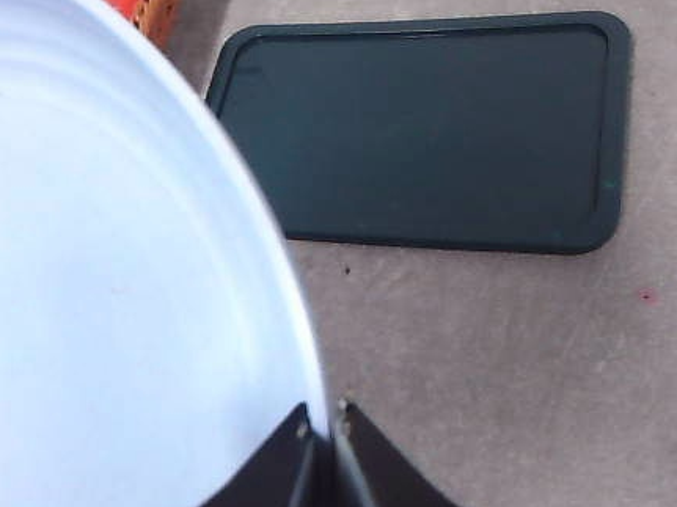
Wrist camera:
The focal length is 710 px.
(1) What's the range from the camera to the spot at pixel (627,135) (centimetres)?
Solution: 40.9 cm, roughly.
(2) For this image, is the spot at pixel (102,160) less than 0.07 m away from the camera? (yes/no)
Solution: no
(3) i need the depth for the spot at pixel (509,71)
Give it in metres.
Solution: It's about 0.447 m away.
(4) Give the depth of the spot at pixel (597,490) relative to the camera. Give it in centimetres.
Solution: Approximately 32.9 cm.
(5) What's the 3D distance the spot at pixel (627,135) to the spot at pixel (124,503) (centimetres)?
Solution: They're about 34.9 cm apart.
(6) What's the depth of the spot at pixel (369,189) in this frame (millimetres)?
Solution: Depth: 433 mm.
